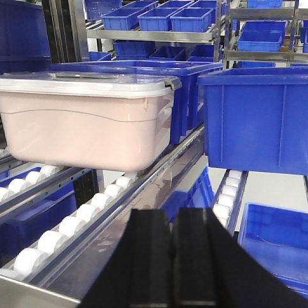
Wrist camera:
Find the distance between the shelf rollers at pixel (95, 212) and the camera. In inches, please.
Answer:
Close to 17.4 in.
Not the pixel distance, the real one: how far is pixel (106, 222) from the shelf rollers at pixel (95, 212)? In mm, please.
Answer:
22 mm
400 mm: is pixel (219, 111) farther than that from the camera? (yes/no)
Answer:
yes
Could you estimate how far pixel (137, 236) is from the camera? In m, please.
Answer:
Around 0.098 m.
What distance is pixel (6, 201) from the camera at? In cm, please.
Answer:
Looks like 48.4 cm.
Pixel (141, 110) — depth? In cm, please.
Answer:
Estimated at 48.6 cm.
